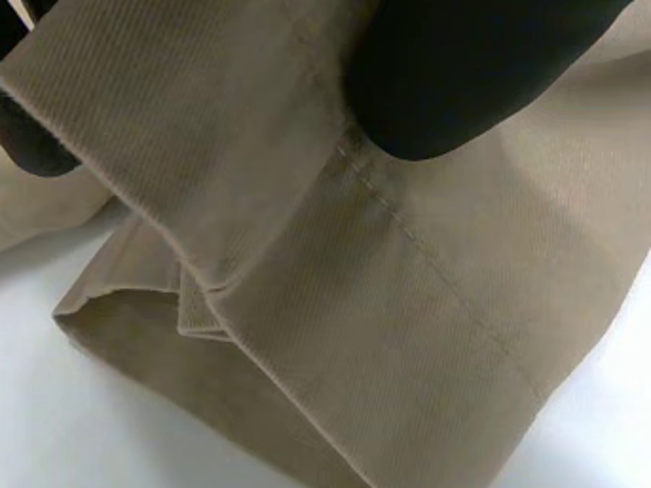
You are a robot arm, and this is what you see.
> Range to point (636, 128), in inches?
The range from the camera to point (636, 128) is 7.1 inches.
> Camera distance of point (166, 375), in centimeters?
The distance from the camera to point (166, 375) is 20.1 centimeters.
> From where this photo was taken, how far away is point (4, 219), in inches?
Measured from the camera, point (4, 219) is 8.4 inches away.
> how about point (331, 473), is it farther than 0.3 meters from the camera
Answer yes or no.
no
